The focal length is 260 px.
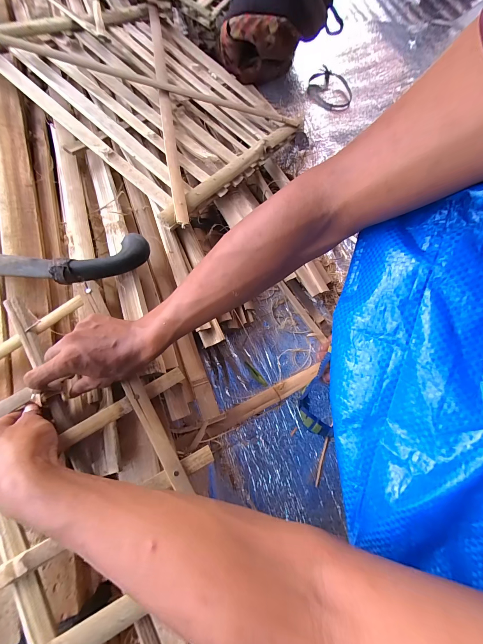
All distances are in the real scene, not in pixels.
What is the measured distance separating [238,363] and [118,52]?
701 millimetres

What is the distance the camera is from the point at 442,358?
179 millimetres

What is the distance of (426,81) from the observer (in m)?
0.151

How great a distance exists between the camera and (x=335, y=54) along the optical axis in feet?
2.436

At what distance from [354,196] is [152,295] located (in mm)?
326

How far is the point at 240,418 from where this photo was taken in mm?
480

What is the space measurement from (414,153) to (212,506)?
268 millimetres

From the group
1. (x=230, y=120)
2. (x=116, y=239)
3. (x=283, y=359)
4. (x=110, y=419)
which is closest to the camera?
(x=110, y=419)

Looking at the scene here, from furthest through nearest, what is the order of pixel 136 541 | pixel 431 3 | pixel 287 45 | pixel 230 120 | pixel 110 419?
1. pixel 431 3
2. pixel 287 45
3. pixel 230 120
4. pixel 110 419
5. pixel 136 541

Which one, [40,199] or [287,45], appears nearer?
[40,199]

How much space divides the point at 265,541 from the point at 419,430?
0.130 meters

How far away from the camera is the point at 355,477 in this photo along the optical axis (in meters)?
0.217

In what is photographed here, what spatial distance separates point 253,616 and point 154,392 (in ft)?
0.800

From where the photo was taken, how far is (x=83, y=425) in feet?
0.999

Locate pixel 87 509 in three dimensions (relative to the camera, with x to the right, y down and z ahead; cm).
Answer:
(-10.7, 13.0, 18.0)

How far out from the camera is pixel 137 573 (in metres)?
0.156

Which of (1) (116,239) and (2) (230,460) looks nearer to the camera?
(1) (116,239)

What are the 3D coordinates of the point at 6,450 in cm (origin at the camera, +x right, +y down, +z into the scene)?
(-19.6, 10.7, 21.3)

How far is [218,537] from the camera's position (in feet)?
0.557

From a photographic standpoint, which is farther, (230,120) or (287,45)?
(287,45)

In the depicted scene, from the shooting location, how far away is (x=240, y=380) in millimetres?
504

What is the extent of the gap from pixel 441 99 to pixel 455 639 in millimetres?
259

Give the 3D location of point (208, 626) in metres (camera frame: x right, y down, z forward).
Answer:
(-0.018, 0.159, 0.138)
